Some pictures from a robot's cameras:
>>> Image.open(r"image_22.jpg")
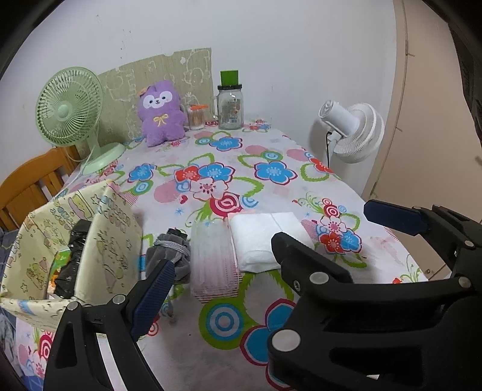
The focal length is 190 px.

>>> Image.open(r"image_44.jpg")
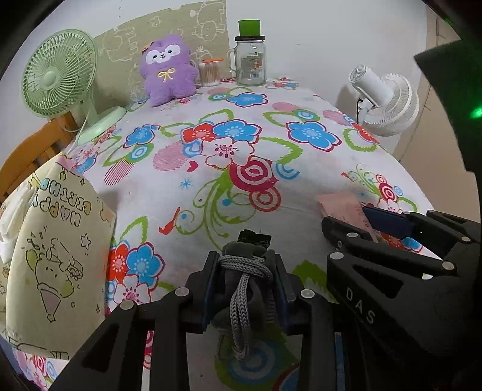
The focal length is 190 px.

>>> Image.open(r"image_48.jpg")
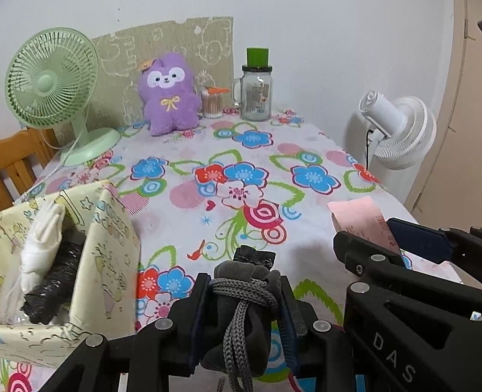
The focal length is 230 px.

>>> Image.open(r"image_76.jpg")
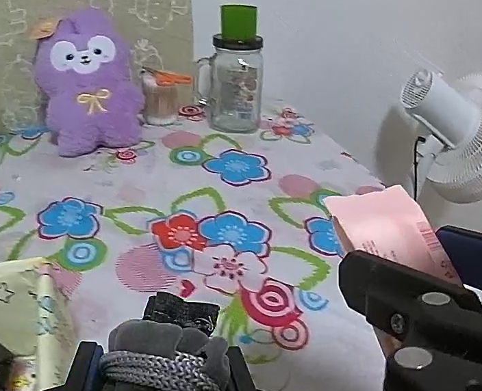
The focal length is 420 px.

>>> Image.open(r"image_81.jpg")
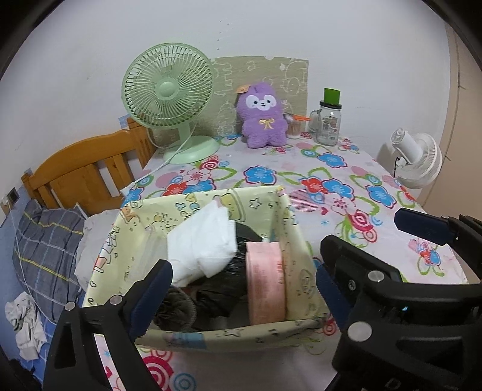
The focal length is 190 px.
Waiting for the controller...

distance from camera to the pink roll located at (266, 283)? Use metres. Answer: Approx. 0.165 metres.
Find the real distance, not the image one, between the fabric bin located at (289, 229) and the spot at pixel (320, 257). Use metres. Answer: Approx. 0.109 metres.
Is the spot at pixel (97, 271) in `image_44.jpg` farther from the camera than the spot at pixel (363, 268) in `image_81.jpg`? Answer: Yep.
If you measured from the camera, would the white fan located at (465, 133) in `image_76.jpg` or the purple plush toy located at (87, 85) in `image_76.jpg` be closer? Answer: The purple plush toy.
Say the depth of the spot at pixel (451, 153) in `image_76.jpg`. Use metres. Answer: Approx. 0.793 metres.
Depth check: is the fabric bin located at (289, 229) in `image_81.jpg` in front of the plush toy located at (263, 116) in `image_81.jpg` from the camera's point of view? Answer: Yep.
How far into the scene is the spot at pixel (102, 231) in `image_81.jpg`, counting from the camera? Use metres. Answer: Approx. 0.419 metres.
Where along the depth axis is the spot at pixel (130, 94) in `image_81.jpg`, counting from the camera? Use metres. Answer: Approx. 0.298 metres.
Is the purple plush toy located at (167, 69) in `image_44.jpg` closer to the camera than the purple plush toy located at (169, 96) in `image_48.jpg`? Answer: Yep.
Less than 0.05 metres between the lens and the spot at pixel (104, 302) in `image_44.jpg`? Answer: Nope.
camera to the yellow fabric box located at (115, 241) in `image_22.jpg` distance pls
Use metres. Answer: Approx. 0.150 metres.
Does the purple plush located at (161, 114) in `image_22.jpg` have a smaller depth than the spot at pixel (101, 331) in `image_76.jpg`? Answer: Nope.
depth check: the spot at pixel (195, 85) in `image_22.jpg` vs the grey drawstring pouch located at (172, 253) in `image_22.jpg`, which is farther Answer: The spot at pixel (195, 85) in `image_22.jpg`.
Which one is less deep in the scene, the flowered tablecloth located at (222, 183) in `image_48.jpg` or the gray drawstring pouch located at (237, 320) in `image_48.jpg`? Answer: The gray drawstring pouch.
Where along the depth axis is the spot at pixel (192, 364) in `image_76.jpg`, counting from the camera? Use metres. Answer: Approx. 0.092 metres.
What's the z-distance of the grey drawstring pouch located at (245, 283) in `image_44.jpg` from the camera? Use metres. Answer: Approx. 0.086 metres.
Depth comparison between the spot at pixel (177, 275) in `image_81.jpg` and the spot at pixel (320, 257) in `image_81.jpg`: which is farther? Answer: The spot at pixel (320, 257) in `image_81.jpg`.
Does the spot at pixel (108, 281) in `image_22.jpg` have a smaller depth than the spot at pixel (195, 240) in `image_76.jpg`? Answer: Yep.
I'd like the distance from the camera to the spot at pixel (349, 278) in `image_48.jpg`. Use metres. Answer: Approx. 0.221 metres.
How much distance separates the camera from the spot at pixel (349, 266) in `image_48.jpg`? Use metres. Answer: Approx. 0.111 metres.
